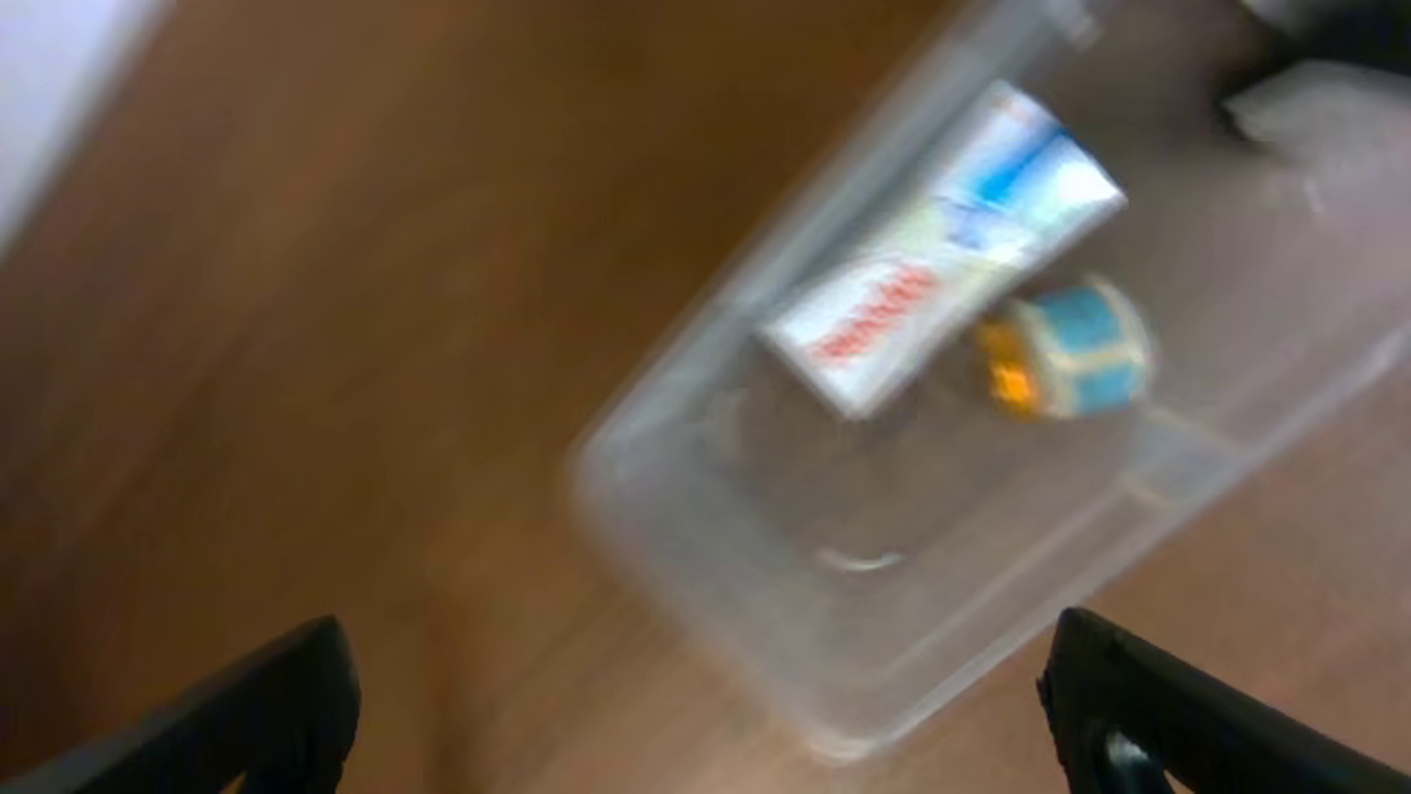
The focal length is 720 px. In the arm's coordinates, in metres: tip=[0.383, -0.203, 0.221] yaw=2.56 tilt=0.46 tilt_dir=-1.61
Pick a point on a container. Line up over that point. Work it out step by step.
Container: pixel (865, 550)
Where the gripper would land: (834, 442)
Offset right in the picture ≈ 0.014 m
Offset up in the picture ≈ -0.047 m
Picture right, in the arm's axes = (cos(yaw), sin(yaw)) = (cos(2.56), sin(2.56)) = (-0.836, 0.549)
Picture up, in the arm's axes = (-sin(yaw), cos(yaw)) = (-0.549, -0.836)
Move = offset right × picture right + offset up × picture up = 0.014 × (-0.836, 0.549) + (-0.047) × (-0.549, -0.836) = (0.014, 0.047) m
Target = tip + move = (0.383, -0.203) + (0.014, 0.047) = (0.397, -0.156) m
Length of the move = √(0.014² + 0.047²) = 0.049 m
Lined up before moving (within 0.02 m)? 0.049 ≥ 0.02, so no
